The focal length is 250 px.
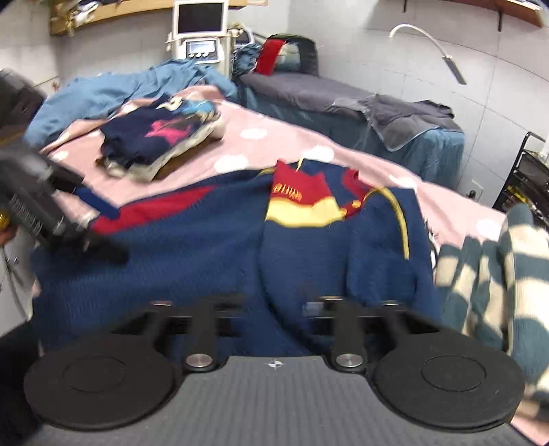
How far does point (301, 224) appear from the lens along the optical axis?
32.7 centimetres

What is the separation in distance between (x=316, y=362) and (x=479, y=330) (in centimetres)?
17.9

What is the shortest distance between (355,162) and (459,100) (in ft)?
3.83

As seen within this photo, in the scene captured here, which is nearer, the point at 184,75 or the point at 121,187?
the point at 121,187

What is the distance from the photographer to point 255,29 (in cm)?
224.4

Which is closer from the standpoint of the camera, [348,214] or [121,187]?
[348,214]

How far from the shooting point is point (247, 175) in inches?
16.08

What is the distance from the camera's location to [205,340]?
0.211 feet

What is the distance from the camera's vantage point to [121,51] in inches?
53.10

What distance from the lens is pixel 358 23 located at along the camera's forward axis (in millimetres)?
1505

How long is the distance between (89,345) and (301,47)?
2436mm

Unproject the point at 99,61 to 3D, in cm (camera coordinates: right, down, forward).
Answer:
(-136.2, -123.8, 129.6)

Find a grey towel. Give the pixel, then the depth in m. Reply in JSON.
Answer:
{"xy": [394, 109], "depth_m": 0.873}

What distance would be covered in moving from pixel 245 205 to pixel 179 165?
0.23 meters

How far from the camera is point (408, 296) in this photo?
0.21m

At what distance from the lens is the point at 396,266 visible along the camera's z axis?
24.5 centimetres

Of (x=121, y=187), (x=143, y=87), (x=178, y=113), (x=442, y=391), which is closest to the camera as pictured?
(x=442, y=391)

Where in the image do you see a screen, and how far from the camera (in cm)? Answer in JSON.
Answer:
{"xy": [199, 27], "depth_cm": 130.4}

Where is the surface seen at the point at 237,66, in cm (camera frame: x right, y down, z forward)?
(-33.1, -130.1, 181.6)
